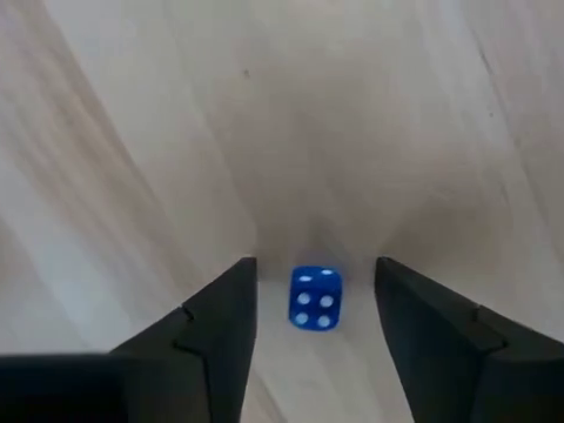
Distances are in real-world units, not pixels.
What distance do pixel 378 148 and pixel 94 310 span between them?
103 mm

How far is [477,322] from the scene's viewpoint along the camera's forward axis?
0.068m

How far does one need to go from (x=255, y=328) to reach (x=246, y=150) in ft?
0.157

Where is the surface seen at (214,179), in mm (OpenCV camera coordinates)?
(-19, -9, 109)

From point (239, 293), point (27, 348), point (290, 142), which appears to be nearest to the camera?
point (239, 293)

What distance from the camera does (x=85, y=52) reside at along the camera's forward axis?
0.104m

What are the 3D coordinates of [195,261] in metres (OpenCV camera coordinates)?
(-0.026, 0.015, 0.116)

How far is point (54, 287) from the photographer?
12.4 centimetres

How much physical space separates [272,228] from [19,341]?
9.8 cm

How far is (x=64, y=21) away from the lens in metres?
0.103

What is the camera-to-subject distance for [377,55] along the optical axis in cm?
9.7

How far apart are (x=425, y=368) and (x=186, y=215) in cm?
7.5

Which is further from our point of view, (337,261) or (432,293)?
(337,261)

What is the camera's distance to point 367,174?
10.5cm

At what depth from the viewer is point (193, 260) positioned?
4.57 inches

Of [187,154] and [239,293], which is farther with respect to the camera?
[187,154]

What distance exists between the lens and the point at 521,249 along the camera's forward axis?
10.5cm

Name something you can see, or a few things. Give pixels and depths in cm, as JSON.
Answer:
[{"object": "tiny blue die", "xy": [316, 297], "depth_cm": 10.6}]
